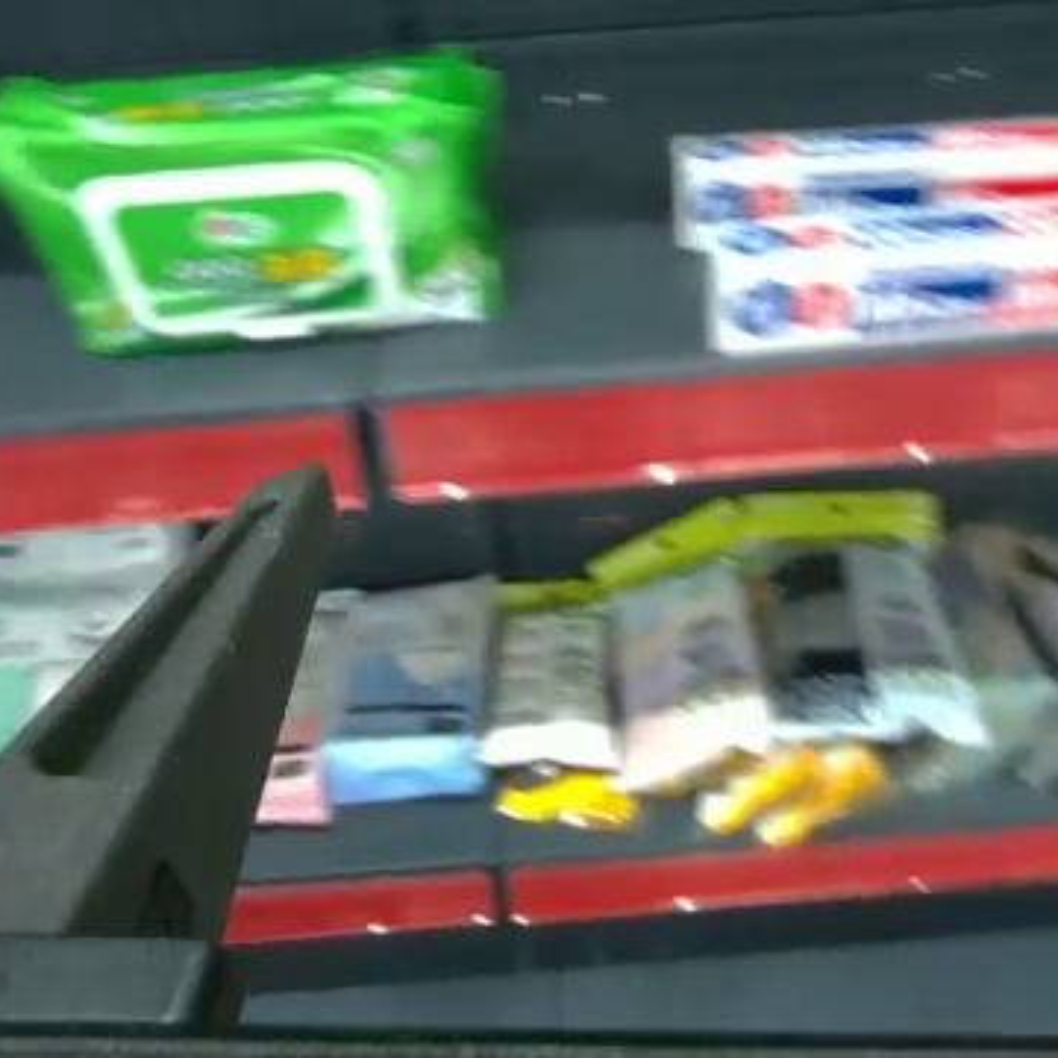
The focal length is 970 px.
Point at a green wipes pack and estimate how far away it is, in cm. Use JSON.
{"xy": [251, 204], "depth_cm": 38.6}
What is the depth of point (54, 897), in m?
0.068
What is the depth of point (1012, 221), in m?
0.392
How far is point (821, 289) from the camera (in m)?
0.391
